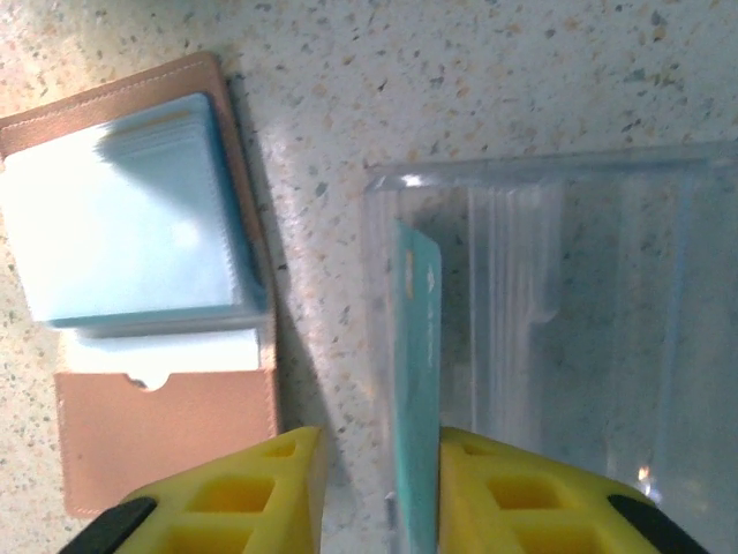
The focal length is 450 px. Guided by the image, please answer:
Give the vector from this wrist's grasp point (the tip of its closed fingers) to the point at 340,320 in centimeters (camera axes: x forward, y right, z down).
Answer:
(5.3, -1.1, -2.2)

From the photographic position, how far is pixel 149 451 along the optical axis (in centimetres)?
16.4

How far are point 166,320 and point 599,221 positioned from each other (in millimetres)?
136

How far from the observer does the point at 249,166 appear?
144mm

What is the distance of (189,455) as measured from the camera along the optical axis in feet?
0.52

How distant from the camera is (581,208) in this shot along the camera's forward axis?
0.377ft

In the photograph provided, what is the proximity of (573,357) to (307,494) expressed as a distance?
85mm

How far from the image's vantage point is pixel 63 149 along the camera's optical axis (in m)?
0.15

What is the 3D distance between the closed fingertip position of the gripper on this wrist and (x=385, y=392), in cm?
5.4

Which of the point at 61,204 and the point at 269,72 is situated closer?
the point at 269,72

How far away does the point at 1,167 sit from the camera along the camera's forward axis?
6.75 inches

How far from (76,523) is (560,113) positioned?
0.903ft

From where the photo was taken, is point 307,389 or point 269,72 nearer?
point 269,72

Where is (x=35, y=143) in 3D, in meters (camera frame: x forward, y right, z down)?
(0.162, -0.122, -0.050)

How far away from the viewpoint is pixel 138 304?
15.3cm

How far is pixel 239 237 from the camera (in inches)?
5.53

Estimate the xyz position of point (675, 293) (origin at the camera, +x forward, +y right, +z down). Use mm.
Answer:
(112, 77, 3)

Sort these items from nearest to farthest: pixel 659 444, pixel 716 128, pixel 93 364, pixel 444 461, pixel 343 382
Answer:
1. pixel 444 461
2. pixel 716 128
3. pixel 659 444
4. pixel 343 382
5. pixel 93 364

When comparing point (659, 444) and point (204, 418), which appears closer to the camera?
point (659, 444)

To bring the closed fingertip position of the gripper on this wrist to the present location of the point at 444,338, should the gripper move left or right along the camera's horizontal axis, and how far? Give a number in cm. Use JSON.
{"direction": "right", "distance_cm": 2.1}

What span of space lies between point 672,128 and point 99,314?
0.18 meters

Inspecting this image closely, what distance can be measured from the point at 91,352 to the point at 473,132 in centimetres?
16.3

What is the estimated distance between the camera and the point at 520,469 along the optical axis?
7.0 cm

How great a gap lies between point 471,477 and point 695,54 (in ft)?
0.34

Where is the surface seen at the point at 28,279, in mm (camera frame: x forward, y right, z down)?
(167, -128, -1)

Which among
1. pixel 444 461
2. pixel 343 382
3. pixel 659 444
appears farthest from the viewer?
pixel 343 382

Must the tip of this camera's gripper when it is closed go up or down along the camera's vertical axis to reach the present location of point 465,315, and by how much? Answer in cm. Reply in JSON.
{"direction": "up", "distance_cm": 2.5}
